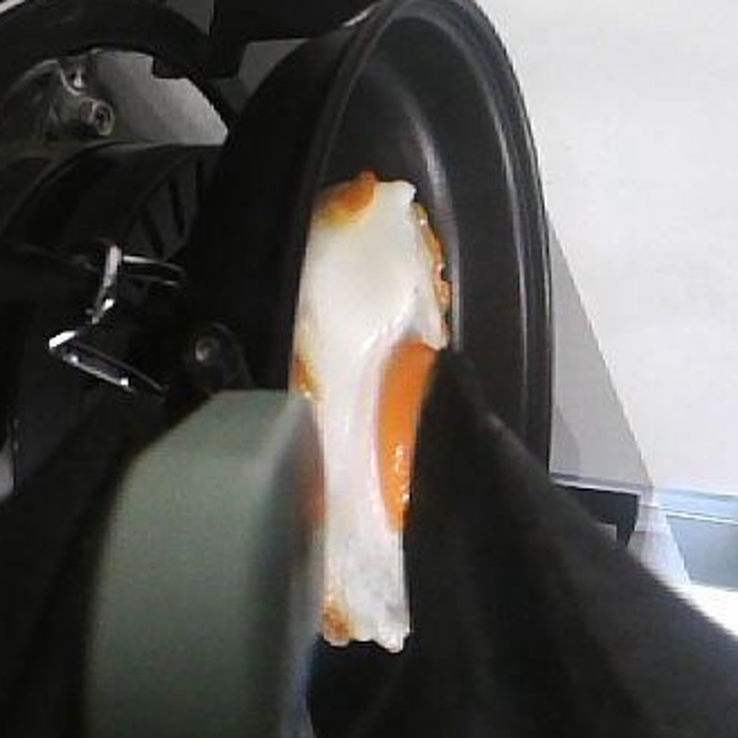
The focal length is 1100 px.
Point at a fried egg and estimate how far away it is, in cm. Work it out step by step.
Position in the image: (370, 334)
Edge pixels: (330, 639), (390, 184)
Span in the image = √((390 − 330)² + (639 − 184)²) = 459 px
Actual span ≈ 9.5 cm
Depth = focal length × actual span ÷ span in the image = 1100 × 9.5 ÷ 459 = 22.8 cm
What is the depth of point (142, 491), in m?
0.096
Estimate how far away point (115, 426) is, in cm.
10.5
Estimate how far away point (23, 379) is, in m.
0.200
